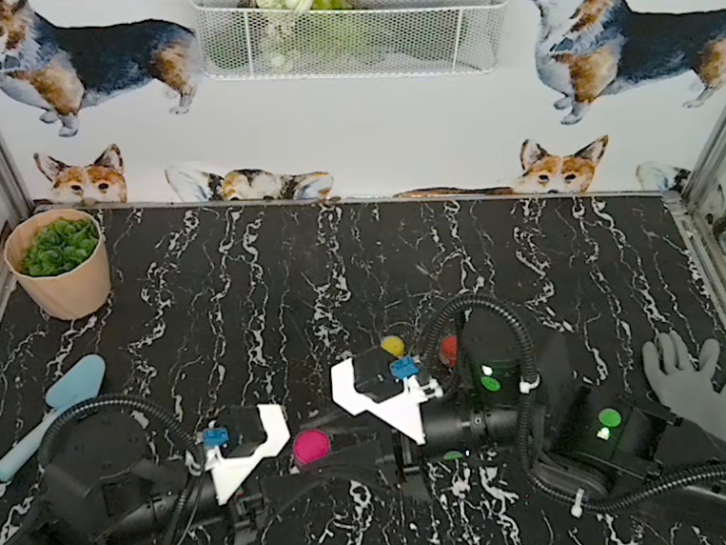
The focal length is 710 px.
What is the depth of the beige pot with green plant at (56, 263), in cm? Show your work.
Physical size ≈ 17.8 cm
Edges: (48, 205), (64, 321)
Size in the image = √((64 - 48)² + (321 - 205)²) = 117 px
Distance = focal length · physical size / size in the image = 710 · 17.8 / 117 = 108.0 cm
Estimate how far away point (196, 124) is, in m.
1.165
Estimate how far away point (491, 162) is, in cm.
123.9
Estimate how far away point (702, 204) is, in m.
1.266
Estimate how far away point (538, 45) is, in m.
1.073
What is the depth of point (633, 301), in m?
1.105
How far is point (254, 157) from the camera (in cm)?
123.5
